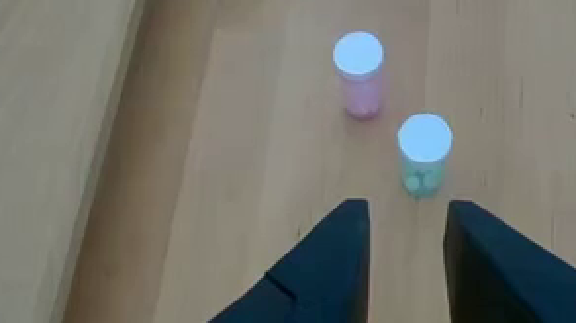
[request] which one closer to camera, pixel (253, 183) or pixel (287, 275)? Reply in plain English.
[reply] Pixel (287, 275), by the look of it.
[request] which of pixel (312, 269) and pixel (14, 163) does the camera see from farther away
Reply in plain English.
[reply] I'd go with pixel (14, 163).
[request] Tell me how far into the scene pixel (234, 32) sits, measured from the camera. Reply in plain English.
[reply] I'd estimate 422 millimeters.
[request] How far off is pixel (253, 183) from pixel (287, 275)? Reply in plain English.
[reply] About 306 millimeters, straight-line.
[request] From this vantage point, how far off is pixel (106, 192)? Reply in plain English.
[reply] Roughly 396 millimeters from the viewpoint.
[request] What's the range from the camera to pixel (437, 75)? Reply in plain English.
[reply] The depth is 388 millimeters.
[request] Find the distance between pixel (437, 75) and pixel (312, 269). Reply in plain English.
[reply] It's about 331 millimeters.
